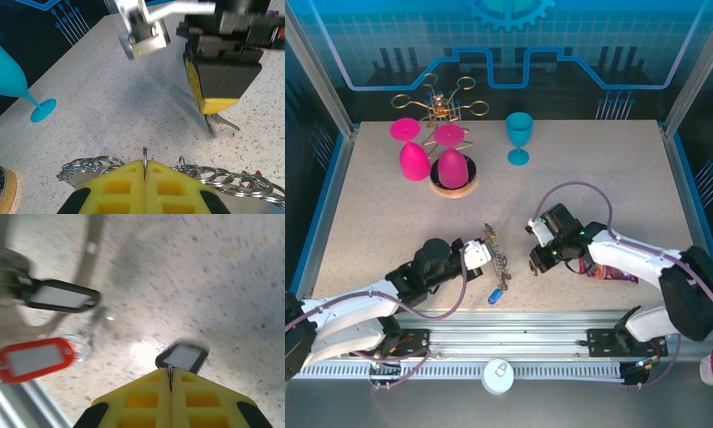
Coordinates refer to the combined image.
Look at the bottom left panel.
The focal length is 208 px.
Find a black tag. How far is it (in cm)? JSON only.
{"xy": [182, 356], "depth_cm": 13.9}
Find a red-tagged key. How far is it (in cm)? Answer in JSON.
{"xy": [34, 359], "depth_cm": 12.2}
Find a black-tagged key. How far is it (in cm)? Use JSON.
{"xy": [62, 296], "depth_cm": 12.4}
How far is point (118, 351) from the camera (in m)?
0.17
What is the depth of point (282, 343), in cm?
13.0
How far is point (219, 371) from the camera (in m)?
0.14
